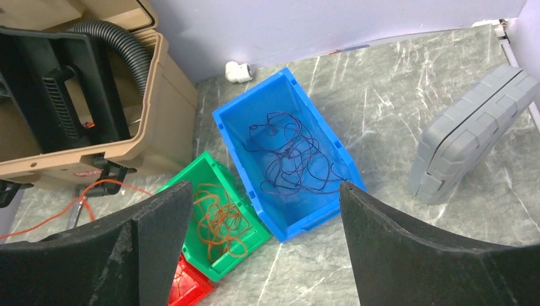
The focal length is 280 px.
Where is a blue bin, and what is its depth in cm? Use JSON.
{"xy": [255, 108], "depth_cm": 50.2}
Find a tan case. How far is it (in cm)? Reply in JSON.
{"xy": [165, 108], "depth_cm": 50.3}
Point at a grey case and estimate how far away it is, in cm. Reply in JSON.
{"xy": [471, 127], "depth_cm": 26.2}
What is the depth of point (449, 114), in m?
0.274
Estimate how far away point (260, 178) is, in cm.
49.3
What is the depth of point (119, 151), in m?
0.422
